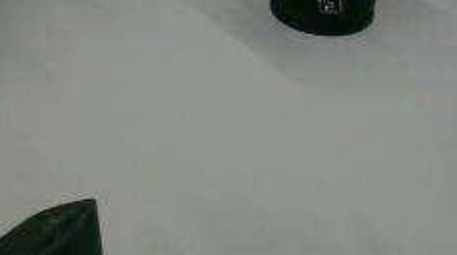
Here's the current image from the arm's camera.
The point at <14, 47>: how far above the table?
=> Approximately 0.0 cm.
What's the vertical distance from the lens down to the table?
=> Approximately 16.6 cm.
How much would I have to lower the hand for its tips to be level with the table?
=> Approximately 7.8 cm.
